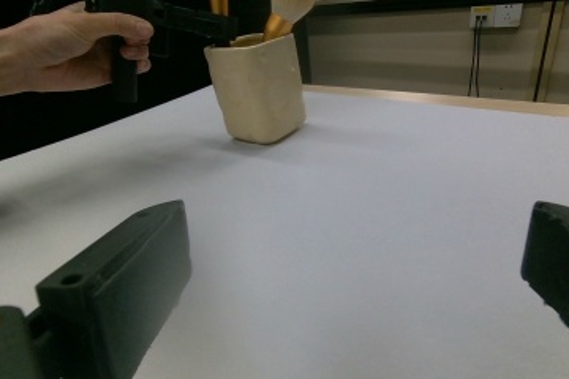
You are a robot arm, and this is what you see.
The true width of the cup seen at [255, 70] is 4 in.
